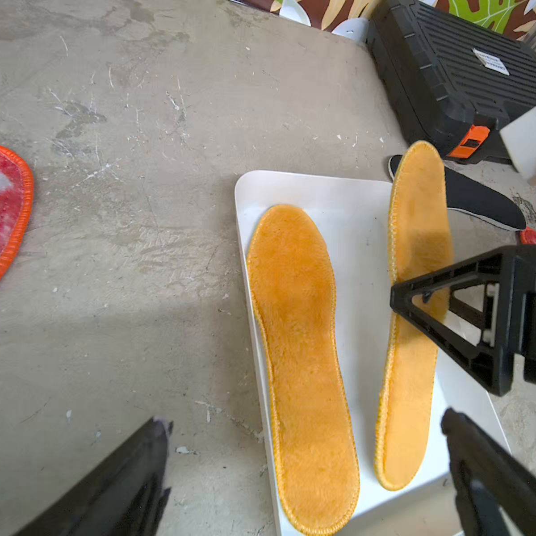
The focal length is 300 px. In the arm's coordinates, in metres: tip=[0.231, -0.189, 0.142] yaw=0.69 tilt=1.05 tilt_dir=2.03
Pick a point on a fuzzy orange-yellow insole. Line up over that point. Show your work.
Fuzzy orange-yellow insole: at (290, 272)
Where the gripper would land: (238, 444)
Error right in the picture ≈ 0.026 m
Error up in the picture ≈ 0.120 m
Picture right, in the arm's axes = (cos(yaw), sin(yaw)) = (cos(0.69), sin(0.69)) = (0.771, 0.637)
Picture up, in the arm's axes = (-sin(yaw), cos(yaw)) = (-0.637, 0.771)
Move = error right · picture right + error up · picture up = 0.026 · (0.771, 0.637) + 0.120 · (-0.637, 0.771) = (-0.056, 0.109) m
Goal = tip + move = (0.231, -0.189) + (-0.056, 0.109) = (0.175, -0.080) m
Length of the move = √((-0.056)² + 0.109²) = 0.123 m
Lined up before moving (within 0.02 m)? 0.123 ≥ 0.02, so no
